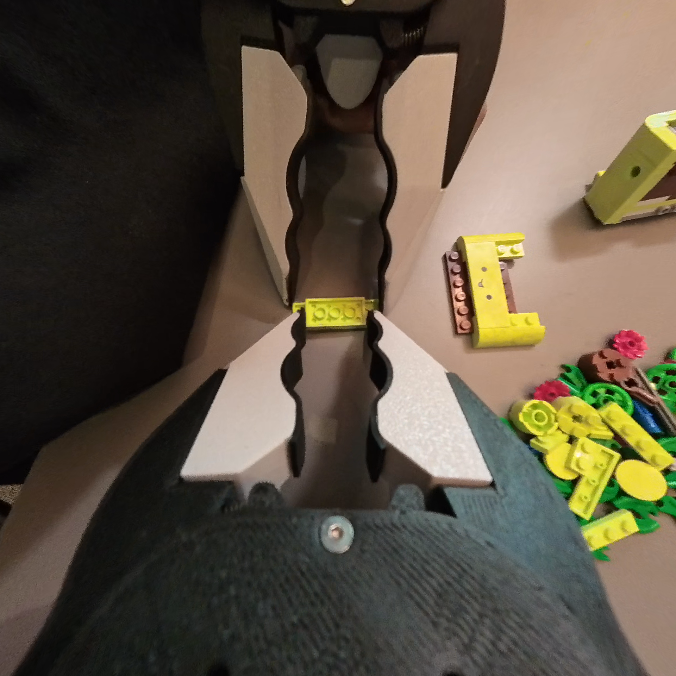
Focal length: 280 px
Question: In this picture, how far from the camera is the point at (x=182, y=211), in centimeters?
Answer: 13.9 centimeters

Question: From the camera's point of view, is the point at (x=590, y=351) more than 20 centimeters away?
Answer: No

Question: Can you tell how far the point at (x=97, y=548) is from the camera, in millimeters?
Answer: 51 millimeters

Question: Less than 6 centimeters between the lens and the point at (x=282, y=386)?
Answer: No

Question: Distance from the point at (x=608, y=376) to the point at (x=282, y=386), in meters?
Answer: 0.152 meters

